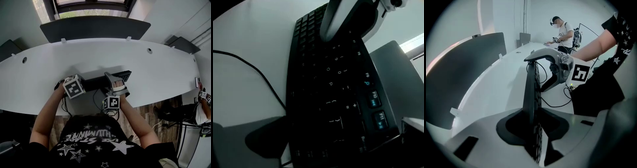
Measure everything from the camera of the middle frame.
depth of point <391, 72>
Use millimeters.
339 millimeters.
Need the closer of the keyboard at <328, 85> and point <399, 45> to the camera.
The keyboard at <328, 85>.
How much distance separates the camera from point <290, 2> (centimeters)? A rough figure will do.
22 centimeters.
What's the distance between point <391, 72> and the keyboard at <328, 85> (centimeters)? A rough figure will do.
41 centimeters.
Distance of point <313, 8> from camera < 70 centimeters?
Yes.
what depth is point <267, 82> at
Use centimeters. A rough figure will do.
12 centimeters.
